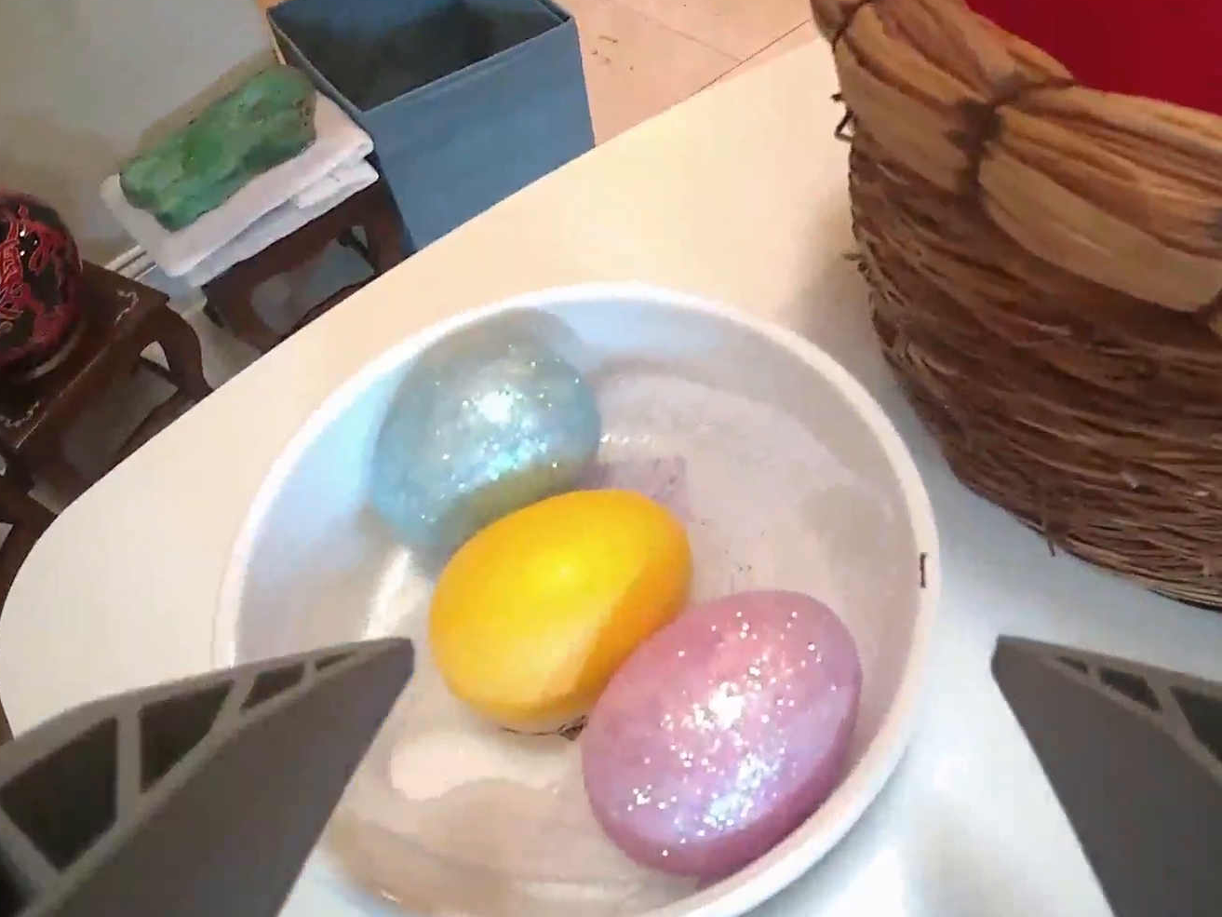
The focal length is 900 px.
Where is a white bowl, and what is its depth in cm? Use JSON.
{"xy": [464, 829], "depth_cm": 16.8}
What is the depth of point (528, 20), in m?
1.30
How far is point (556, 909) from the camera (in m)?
0.14
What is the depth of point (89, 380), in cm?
98.2
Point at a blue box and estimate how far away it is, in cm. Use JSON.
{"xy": [390, 53], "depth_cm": 142.1}
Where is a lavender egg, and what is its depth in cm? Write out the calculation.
Pixel: (713, 746)
Edges: (604, 830), (847, 630)
Apparent span = √((847 - 604)² + (830 - 630)²) = 315 px
Real span ≈ 5.3 cm
Distance = focal length · real span / apparent span = 900 · 5.3 / 315 = 15.1 cm
